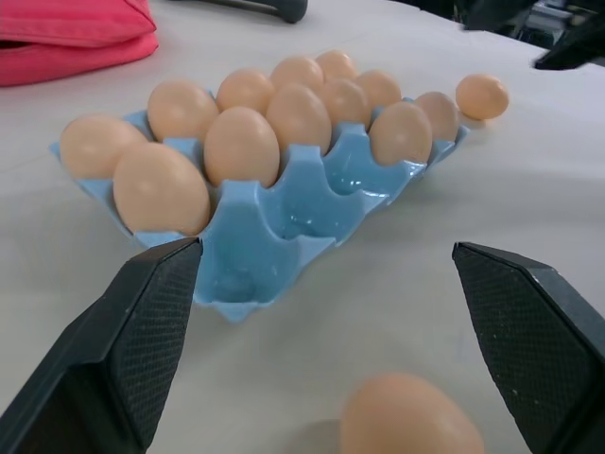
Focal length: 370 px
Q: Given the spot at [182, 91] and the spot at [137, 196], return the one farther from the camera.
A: spot at [182, 91]
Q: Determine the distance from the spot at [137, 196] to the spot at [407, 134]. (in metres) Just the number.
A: 0.146
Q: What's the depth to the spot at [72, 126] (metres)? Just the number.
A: 0.169
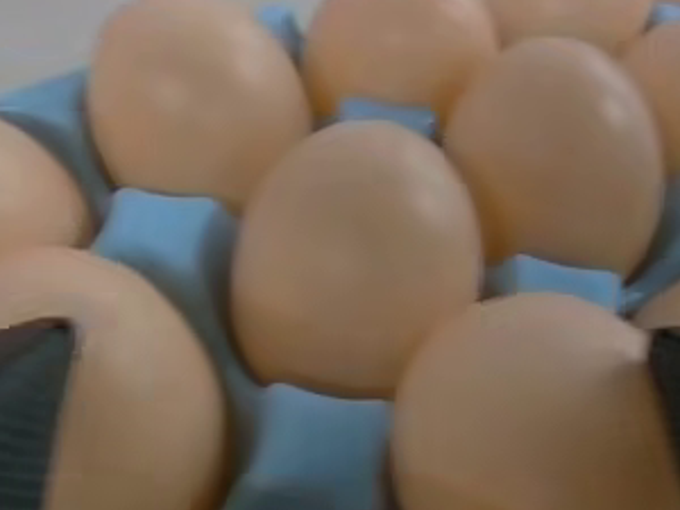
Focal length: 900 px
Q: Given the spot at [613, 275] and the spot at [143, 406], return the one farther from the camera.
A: spot at [613, 275]
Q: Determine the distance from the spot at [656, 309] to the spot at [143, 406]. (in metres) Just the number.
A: 0.075
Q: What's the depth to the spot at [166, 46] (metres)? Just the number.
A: 0.150
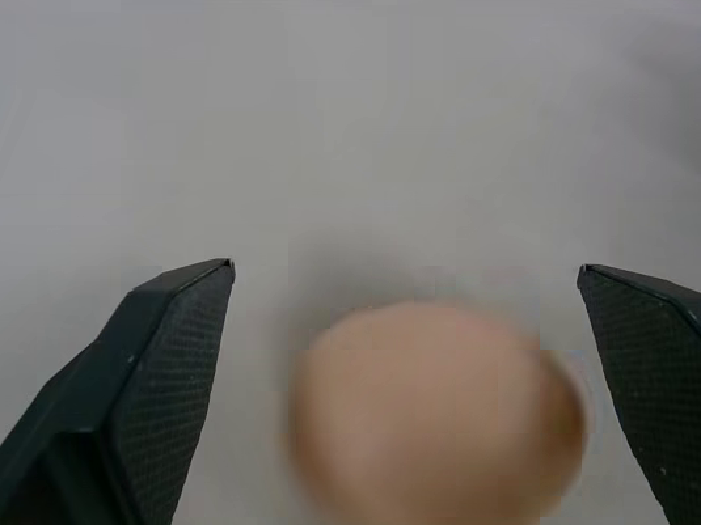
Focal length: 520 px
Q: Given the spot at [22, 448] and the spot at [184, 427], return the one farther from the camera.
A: spot at [184, 427]
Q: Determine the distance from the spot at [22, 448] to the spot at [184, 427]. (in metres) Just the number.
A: 0.024
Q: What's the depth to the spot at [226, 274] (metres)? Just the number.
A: 0.094
